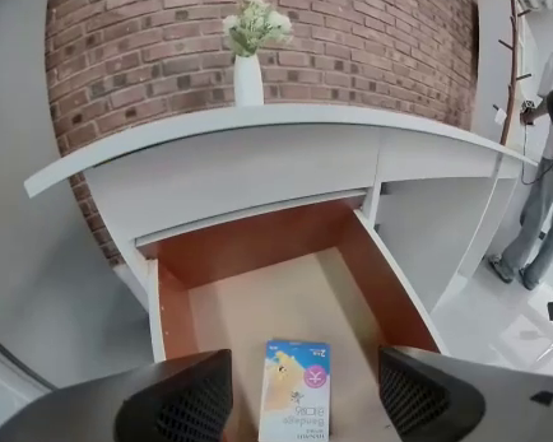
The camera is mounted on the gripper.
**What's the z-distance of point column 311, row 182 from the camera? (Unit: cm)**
21.5 centimeters

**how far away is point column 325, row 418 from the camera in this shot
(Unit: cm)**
15.3 centimeters

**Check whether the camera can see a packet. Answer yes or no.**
yes

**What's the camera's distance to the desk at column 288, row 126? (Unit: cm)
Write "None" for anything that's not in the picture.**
17.6 centimeters

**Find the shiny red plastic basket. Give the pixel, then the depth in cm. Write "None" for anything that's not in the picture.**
None

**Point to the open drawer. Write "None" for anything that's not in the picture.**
column 278, row 292

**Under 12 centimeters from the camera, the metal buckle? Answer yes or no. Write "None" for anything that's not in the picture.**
None

